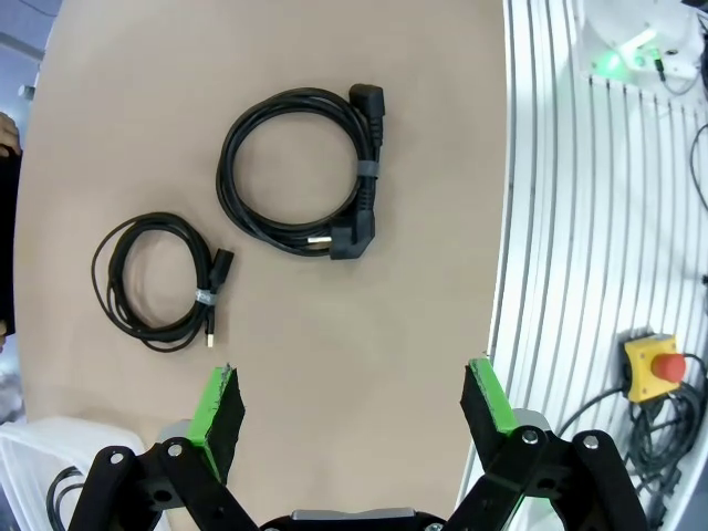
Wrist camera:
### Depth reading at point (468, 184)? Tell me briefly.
The camera is 0.343 m from point (468, 184).

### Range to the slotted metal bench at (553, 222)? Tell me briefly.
I'd say 0.474 m.

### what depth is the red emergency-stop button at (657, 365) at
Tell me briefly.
0.396 m or so.

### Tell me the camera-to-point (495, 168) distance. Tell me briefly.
Approximately 0.339 m.

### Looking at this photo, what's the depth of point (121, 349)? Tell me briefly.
Roughly 0.394 m.

